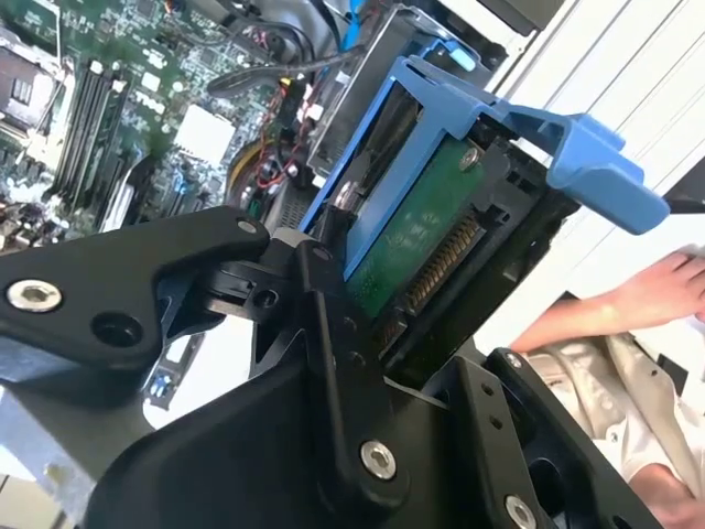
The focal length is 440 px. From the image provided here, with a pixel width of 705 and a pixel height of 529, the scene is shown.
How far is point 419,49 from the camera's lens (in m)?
0.263

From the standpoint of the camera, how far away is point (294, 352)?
90mm

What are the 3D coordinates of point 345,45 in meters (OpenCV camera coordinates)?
(-0.004, -0.150, 0.301)

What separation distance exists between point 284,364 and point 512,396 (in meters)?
0.062

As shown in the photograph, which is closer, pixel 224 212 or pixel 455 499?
pixel 455 499

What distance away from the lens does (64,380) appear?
0.204 ft

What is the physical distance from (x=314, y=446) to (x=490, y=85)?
0.253 m

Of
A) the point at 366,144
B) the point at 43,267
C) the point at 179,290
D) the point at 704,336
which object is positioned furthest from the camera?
the point at 704,336

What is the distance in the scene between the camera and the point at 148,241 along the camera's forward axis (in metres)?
0.086

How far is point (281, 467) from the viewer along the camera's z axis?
65 millimetres

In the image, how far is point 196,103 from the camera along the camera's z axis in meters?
0.398

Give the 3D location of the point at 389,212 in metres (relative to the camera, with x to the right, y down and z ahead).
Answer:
(0.011, -0.014, 0.122)

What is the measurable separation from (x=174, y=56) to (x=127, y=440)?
0.396 metres

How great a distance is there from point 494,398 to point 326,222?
3.05 inches

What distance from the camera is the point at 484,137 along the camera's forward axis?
10.4cm

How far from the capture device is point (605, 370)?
0.767m

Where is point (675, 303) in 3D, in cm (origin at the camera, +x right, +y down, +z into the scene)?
(45.9, 5.8, 60.9)

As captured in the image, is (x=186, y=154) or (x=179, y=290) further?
(x=186, y=154)

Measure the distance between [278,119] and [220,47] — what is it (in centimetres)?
8.5

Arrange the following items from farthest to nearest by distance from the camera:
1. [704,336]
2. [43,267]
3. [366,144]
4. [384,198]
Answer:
1. [704,336]
2. [366,144]
3. [384,198]
4. [43,267]

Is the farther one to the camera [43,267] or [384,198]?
[384,198]

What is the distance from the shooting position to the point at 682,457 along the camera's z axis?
1.939 feet

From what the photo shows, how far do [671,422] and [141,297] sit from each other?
79.6 cm
